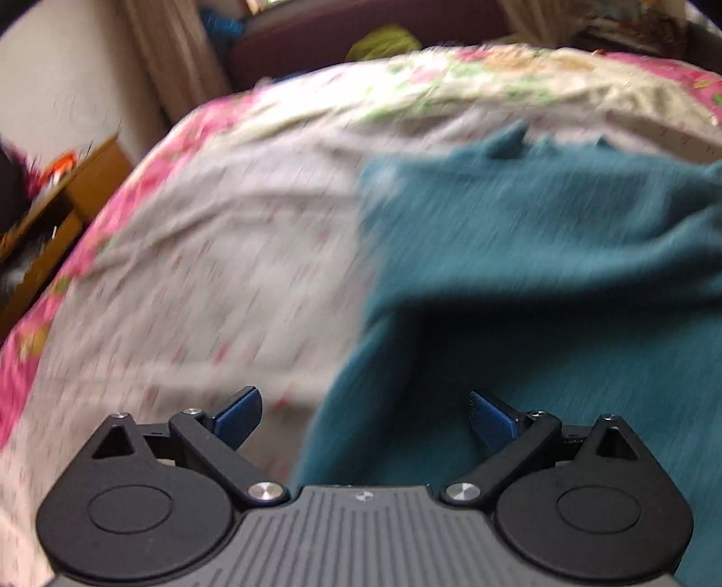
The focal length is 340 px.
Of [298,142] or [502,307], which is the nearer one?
[502,307]

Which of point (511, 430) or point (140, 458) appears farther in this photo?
point (511, 430)

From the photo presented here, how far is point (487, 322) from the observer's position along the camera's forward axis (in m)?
0.168

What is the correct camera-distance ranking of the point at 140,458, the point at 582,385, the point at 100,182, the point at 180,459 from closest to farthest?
the point at 140,458
the point at 180,459
the point at 582,385
the point at 100,182

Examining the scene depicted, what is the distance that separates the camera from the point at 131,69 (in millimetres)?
1295

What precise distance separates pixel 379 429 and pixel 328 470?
0.098ft

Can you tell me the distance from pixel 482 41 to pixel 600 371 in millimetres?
1930

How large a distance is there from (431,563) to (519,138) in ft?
1.036

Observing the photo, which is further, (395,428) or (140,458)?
(395,428)

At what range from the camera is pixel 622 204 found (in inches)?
7.06

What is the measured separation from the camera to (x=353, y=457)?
0.139 m

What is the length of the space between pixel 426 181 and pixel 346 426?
17.2cm

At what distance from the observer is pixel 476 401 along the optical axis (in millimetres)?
131

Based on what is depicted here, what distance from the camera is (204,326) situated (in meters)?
0.228

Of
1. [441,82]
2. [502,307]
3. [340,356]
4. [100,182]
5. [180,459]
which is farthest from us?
[100,182]

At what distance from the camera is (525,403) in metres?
0.138

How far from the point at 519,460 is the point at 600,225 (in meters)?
0.185

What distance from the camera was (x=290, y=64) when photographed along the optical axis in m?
1.508

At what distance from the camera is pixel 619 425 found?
0.242 feet

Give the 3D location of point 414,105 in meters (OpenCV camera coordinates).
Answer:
(0.069, -0.281, 0.391)

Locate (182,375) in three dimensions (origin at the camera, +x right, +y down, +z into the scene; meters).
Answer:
(-0.124, 0.042, 0.204)

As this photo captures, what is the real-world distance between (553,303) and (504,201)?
0.081m

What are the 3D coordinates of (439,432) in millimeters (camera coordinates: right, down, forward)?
(34, 54, 143)
